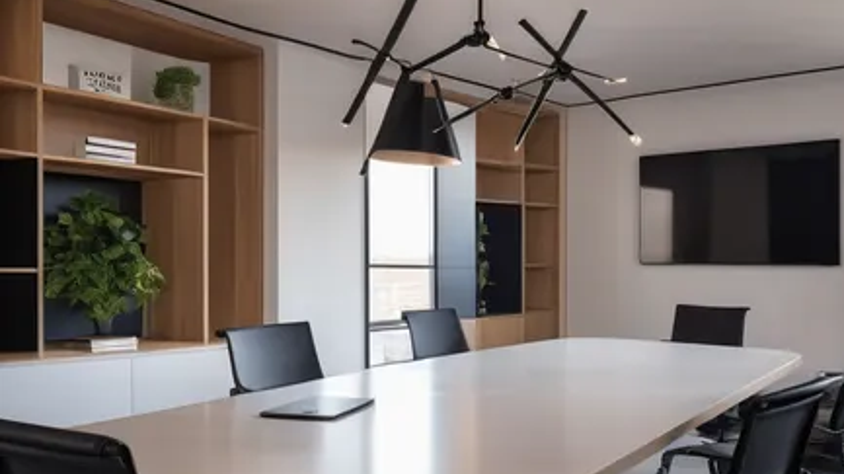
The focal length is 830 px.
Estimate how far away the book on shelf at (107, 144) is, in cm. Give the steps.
Endpoints: (83, 144), (137, 144)
Physical size ≈ 27.2 cm
Apparent size = 137 - 83 = 54 px
Depth = focal length · physical size / apparent size = 830 · 27.2 / 54 = 418.1 cm
